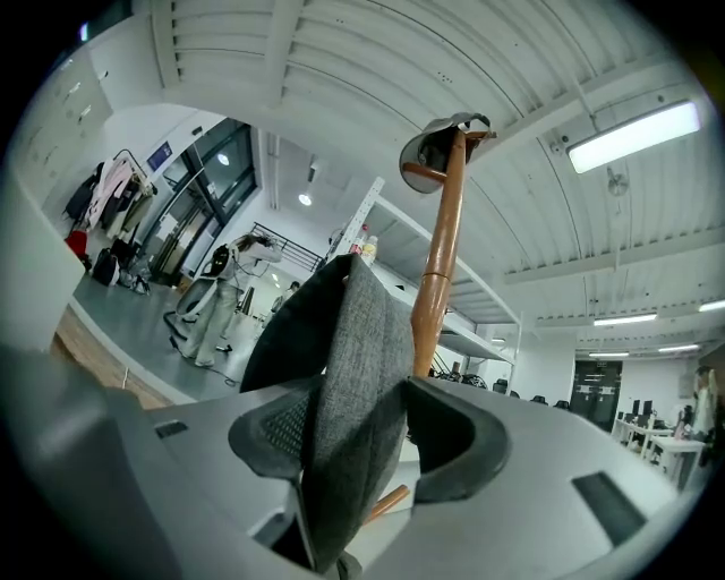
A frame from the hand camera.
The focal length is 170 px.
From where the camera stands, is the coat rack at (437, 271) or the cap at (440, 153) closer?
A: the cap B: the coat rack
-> B
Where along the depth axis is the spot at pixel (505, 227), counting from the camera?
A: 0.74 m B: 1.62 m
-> B
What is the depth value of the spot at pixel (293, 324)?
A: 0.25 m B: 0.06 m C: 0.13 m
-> C
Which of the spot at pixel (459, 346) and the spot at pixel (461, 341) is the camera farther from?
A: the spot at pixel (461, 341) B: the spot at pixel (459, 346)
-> B
